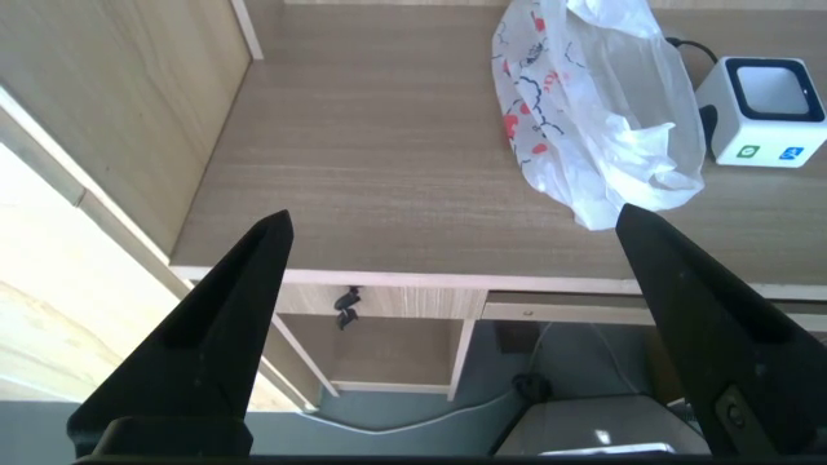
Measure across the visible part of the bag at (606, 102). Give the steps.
Actual size ≈ 21.7 cm
Edges: (505, 129), (689, 81)
Apparent size = √((689 − 505)² + (129 − 81)²) = 190 px
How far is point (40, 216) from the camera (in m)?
0.30
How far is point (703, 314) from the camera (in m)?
0.09
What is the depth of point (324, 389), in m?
1.01
